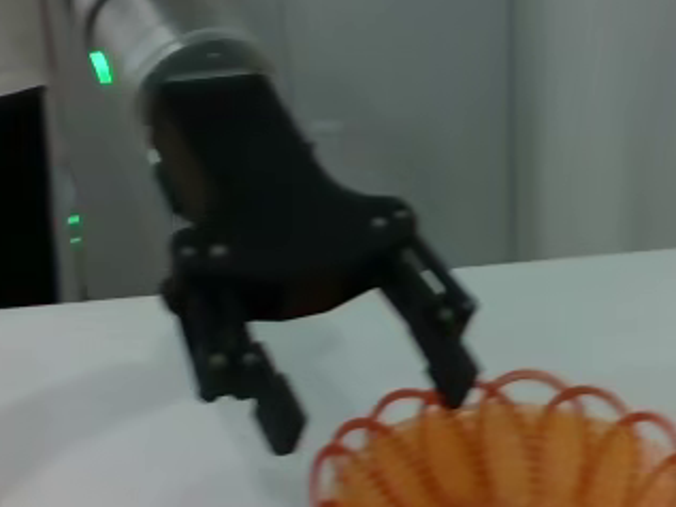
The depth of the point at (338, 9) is 164 cm.
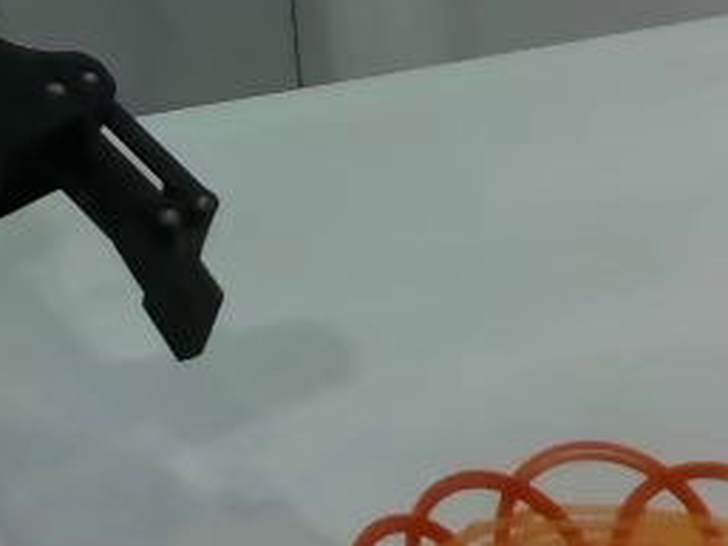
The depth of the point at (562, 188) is 66 cm.
